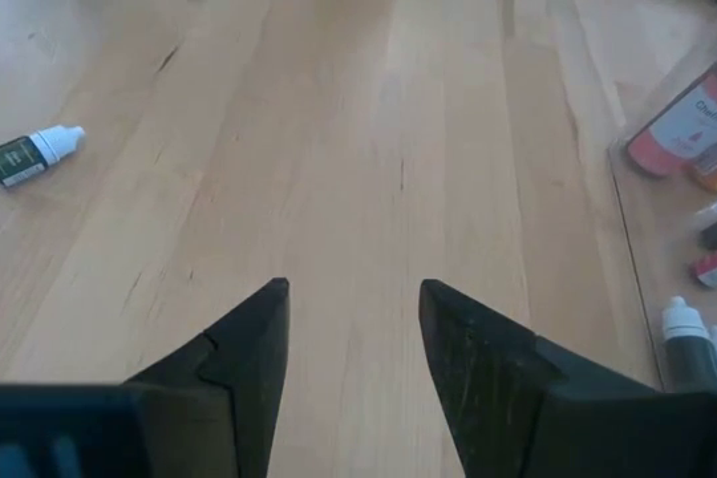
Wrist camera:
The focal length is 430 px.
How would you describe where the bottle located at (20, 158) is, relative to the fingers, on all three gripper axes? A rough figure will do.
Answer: left by 16cm; up by 2cm; forward by 12cm
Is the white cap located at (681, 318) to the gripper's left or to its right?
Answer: right
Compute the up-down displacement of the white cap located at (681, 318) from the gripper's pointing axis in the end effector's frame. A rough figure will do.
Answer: down by 5cm
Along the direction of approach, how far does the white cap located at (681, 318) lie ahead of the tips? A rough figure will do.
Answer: 9cm
